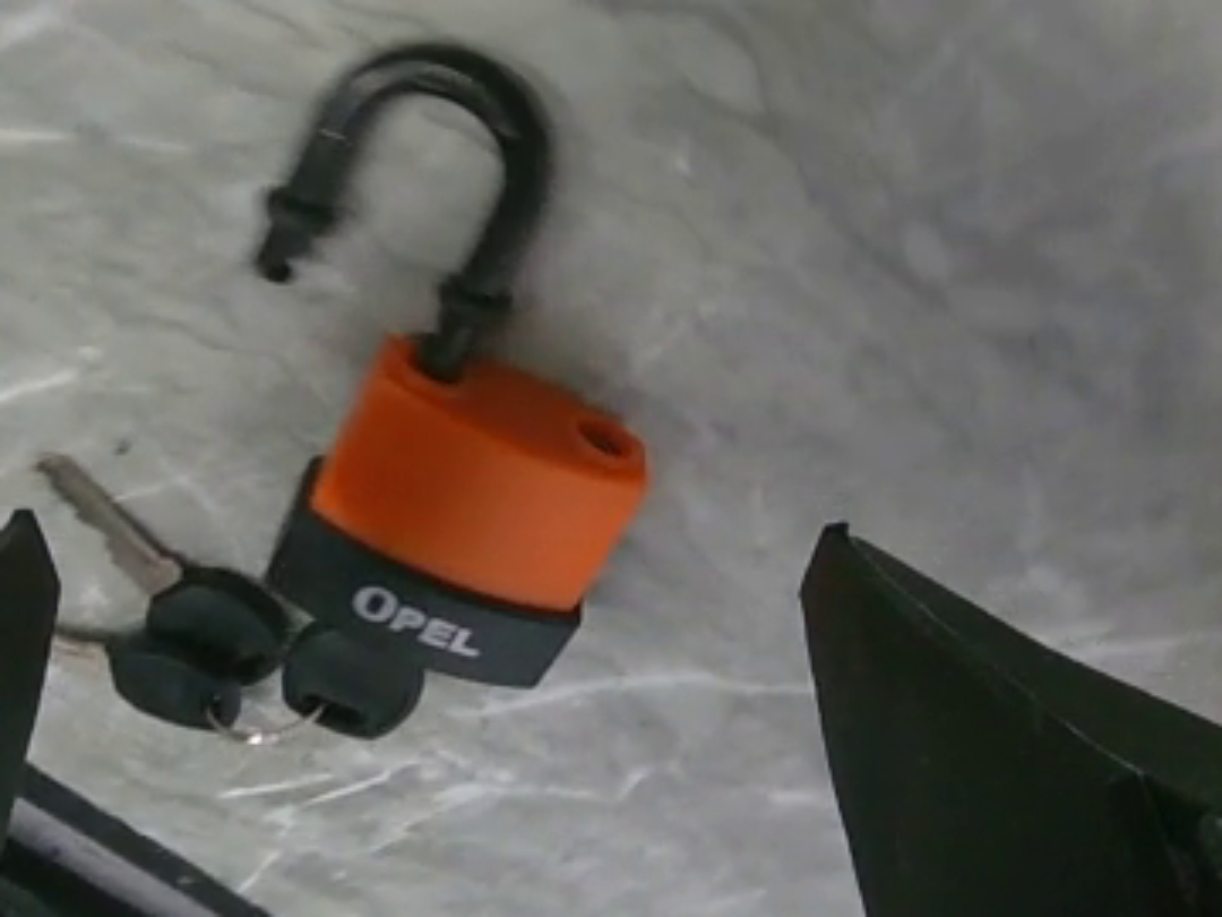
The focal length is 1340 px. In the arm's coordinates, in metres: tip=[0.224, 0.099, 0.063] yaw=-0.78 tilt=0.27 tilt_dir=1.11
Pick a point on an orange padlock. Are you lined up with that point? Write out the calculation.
Orange padlock: pixel (470, 500)
Spot straight below the gripper: (458, 360)
Offset right in the image ≈ 0.002 m
Offset up in the image ≈ -0.018 m
Image right, in the arm's axes = (cos(yaw), sin(yaw)) = (cos(-0.78), sin(-0.78)) = (0.711, -0.703)
Image up, in the arm's axes = (-sin(yaw), cos(yaw)) = (0.703, 0.711)
Move = offset right × image right + offset up × image up = 0.002 × (0.711, -0.703) + (-0.018) × (0.703, 0.711) = (-0.011, -0.014) m
New position = tip + move = (0.224, 0.099) + (-0.011, -0.014) = (0.213, 0.085) m
Length of the move = √((-0.011)² + (-0.014)²) = 0.018 m
Lined up (within 0.02 m)? 0.018 < 0.02, so yes
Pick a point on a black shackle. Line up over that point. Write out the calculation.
Black shackle: pixel (303, 212)
Spot straight below the gripper: (458, 360)
Offset right in the image ≈ -0.020 m
Offset up in the image ≈ 0.019 m
Image right, in the arm's axes = (cos(yaw), sin(yaw)) = (cos(-0.78), sin(-0.78)) = (0.711, -0.703)
Image up, in the arm's axes = (-sin(yaw), cos(yaw)) = (0.703, 0.711)
Move = offset right × image right + offset up × image up = -0.020 × (0.711, -0.703) + 0.019 × (0.703, 0.711) = (-0.001, 0.028) m
New position = tip + move = (0.224, 0.099) + (-0.001, 0.028) = (0.223, 0.127) m
Length of the move = √((-0.001)² + 0.028²) = 0.028 m
Lined up before the move (within 0.02 m)? 0.028 ≥ 0.02, so no
